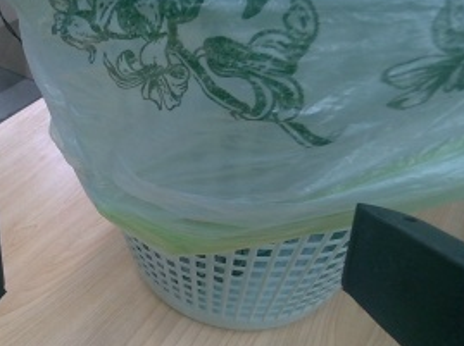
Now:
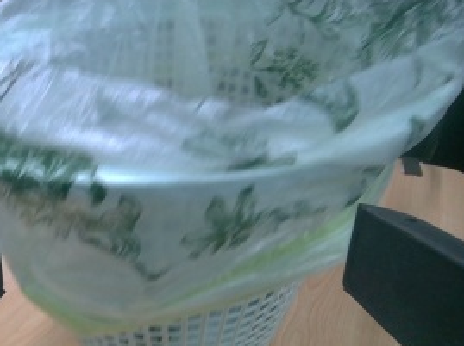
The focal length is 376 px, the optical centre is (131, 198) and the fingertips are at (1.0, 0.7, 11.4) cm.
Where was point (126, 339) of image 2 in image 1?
[204, 263]
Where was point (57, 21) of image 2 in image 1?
out of view
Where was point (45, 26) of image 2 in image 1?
out of view
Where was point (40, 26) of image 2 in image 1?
out of view
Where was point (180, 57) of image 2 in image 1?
out of view
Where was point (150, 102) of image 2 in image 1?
out of view
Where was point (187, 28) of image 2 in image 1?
out of view
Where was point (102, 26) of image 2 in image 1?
out of view
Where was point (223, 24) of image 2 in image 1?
out of view
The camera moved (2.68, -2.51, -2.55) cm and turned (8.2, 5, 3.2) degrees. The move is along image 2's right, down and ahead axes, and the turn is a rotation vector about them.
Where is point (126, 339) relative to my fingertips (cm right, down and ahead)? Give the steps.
In image 1: (204, 263)
Lens distortion: small
With the camera's turn undone = (204, 263) rotated by (-8.2, -5, -3.2) degrees = (177, 315)
Disparity in x = 177 - 126 = 51 px
Pixels from centre = 177 - 131 = 46 px
Depth = (focal length × move right - pixels from centre × move ahead) / disparity = (376 × 2.68 - 46 × (-2.55)) / 51 = (1007.68 - (-117.3)) / 51 = 1124.98 / 51 = 22.1 cm
Right of the camera = (x - centre x) × depth / focal length = (126 - 131) × 22.1 / 376 = -0.3 cm
Down from the camera = (y - centre y) × depth / focal length = (339 - 198) × 22.1 / 376 = 8.3 cm
Offset = (right, down, depth) - fingertips = (-0.3, 8.3, 22.1) - (1.0, 0.7, 11.4) = (-1.3, 7.6, 10.7) cm
Between the fingers? no
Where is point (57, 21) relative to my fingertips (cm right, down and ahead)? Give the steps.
In image 1: out of view, so can't triangulate
Estimated depth ≈ 28.9 cm
Right of the camera = (x - centre x) × depth / focal length = (57 - 131) × 28.9 / 376 = -5.7 cm
Down from the camera = (y - centre y) × depth / focal length = (21 - 198) × 28.9 / 376 = -13.6 cm
Offset = (right, down, depth) - fingertips = (-5.7, -13.6, 28.9) - (1.0, 0.7, 11.4) = (-6.7, -14.3, 17.5) cm
Between the fingers? no
